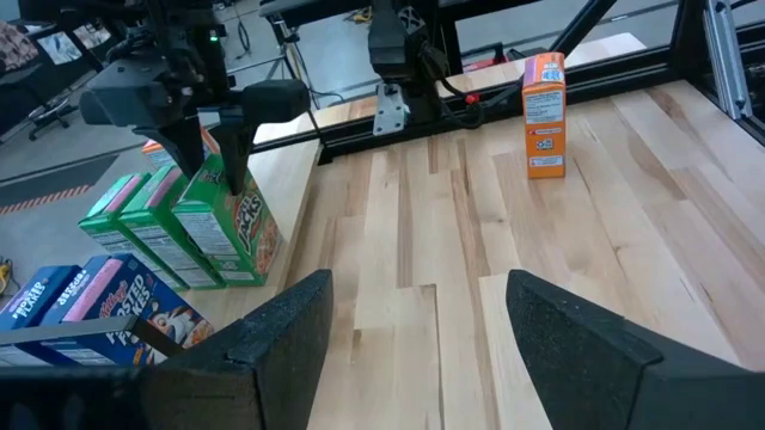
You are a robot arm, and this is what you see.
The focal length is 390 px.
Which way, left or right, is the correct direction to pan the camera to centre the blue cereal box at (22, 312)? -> Left
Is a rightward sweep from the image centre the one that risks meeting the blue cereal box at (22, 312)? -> No
